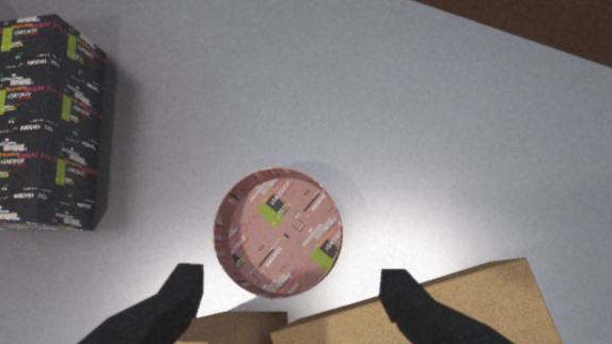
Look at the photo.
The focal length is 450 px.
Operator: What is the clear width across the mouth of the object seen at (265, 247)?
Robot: roughly 97 mm
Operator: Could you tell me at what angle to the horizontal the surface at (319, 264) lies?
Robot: roughly 0°
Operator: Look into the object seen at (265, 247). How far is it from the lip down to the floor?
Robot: roughly 31 mm
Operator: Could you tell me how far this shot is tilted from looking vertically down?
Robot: roughly 16°
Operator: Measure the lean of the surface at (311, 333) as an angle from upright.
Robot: roughly 90°
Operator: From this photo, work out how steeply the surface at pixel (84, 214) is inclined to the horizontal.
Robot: roughly 90°
